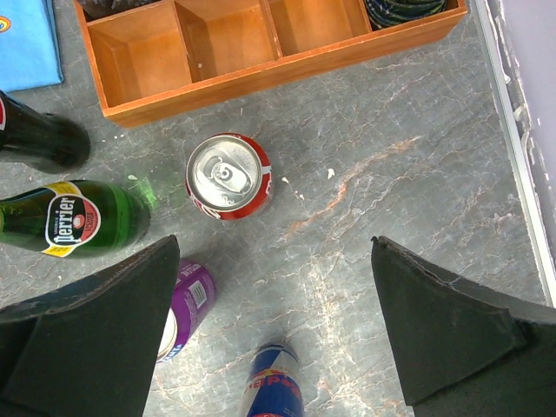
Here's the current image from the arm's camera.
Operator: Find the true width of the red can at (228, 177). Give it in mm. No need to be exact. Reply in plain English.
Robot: Looks like 61 mm.
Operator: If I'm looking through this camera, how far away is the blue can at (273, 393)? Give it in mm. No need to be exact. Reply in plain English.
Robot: Roughly 249 mm.
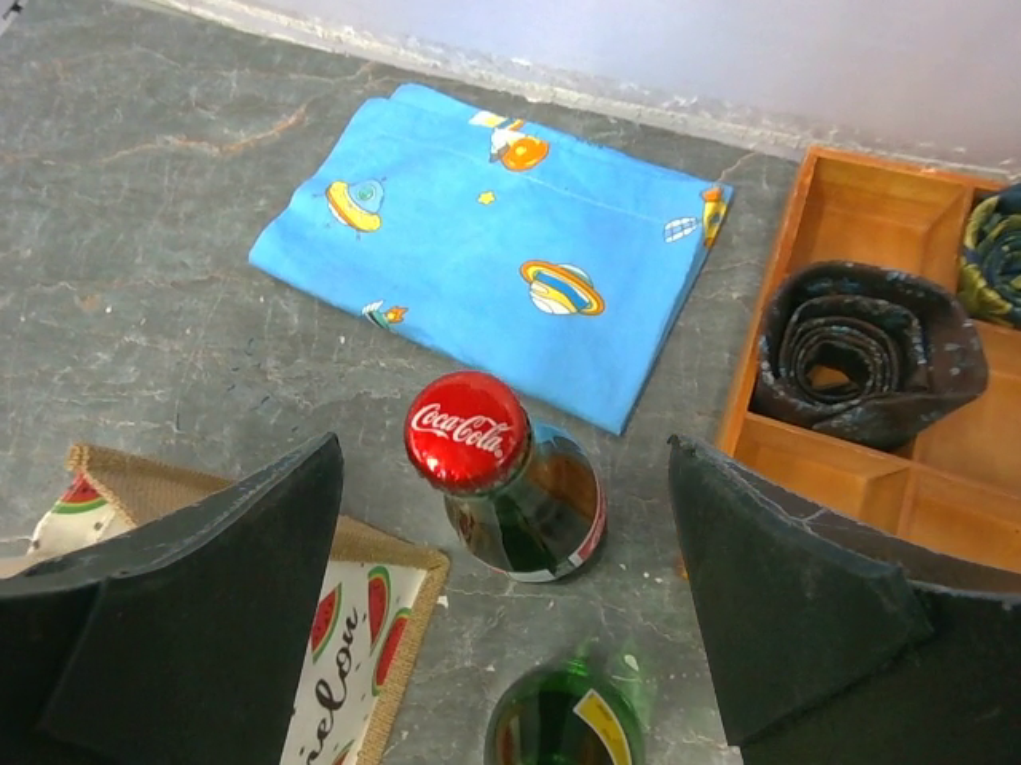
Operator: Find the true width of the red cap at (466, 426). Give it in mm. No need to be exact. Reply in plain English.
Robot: Looks like 25 mm.
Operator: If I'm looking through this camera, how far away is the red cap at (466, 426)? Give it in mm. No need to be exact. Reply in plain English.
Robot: Roughly 134 mm.
